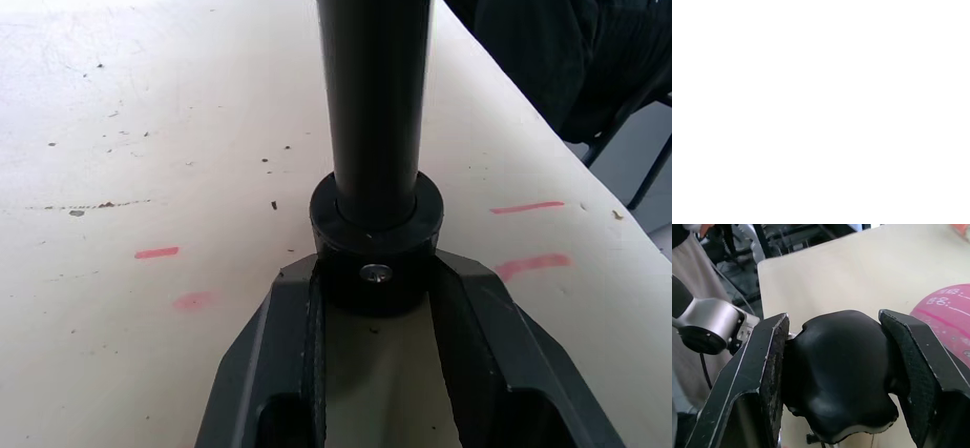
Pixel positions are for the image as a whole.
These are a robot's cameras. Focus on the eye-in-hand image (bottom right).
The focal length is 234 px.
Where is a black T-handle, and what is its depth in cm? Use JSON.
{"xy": [838, 380], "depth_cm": 7.1}
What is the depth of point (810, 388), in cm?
7.3
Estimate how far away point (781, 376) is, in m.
0.082
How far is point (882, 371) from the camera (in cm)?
7.1
